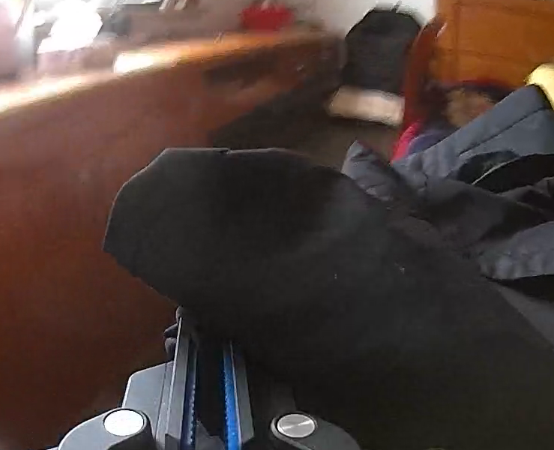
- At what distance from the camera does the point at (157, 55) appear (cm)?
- approx. 106.2 cm
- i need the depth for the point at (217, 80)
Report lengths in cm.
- approx. 114.3 cm
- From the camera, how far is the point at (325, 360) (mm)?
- approx. 107 mm
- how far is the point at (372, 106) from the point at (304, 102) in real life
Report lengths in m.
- approx. 0.259 m
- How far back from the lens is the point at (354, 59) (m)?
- approx. 1.911 m
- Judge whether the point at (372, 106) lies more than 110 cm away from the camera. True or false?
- true
